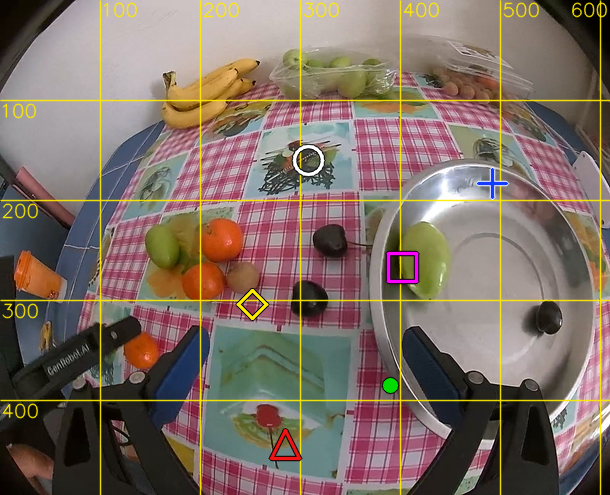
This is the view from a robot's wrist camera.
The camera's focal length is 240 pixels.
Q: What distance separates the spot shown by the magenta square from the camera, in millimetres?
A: 148 mm, roughly.
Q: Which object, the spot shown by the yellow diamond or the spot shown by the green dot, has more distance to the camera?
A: That would be the spot shown by the yellow diamond.
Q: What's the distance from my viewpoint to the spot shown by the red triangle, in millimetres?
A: The spot shown by the red triangle sits about 134 mm away.
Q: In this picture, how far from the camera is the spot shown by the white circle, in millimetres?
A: Close to 241 mm.
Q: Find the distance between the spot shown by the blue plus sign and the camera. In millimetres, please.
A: About 158 mm.
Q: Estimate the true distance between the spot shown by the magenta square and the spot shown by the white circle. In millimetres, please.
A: ~161 mm
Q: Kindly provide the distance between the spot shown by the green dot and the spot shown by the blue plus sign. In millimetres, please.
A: Around 199 mm, point to point.
